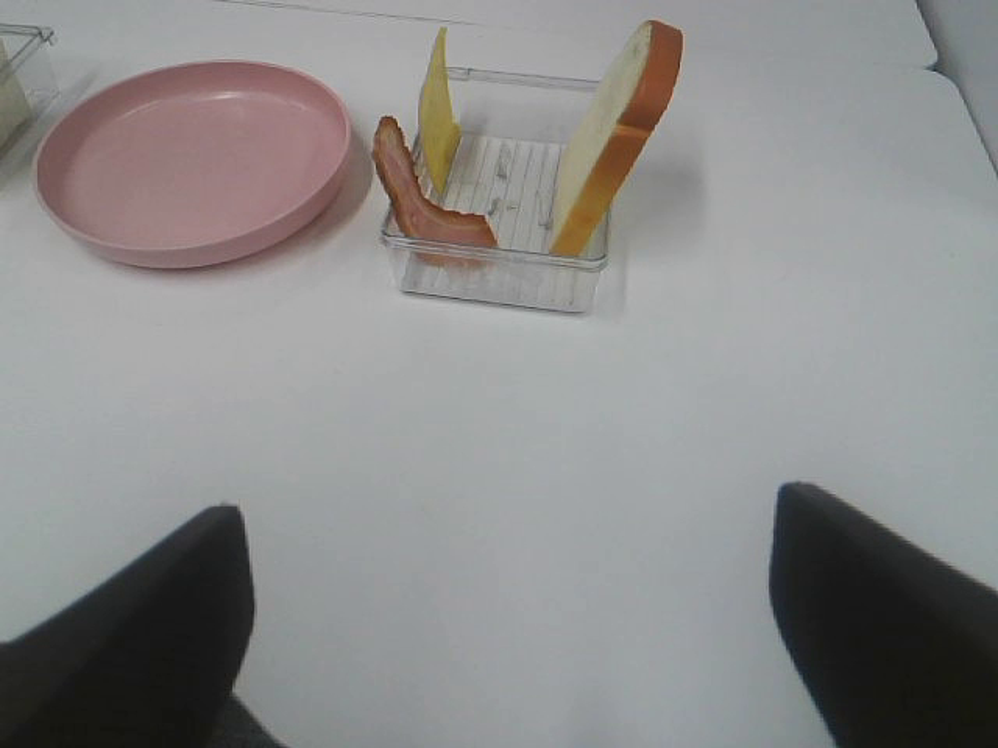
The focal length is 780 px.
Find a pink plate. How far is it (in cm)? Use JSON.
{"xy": [195, 164], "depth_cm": 55.1}
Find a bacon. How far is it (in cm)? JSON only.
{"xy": [421, 218], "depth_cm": 46.6}
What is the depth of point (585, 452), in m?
0.410
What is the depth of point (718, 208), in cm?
54.1
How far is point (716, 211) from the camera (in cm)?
53.8
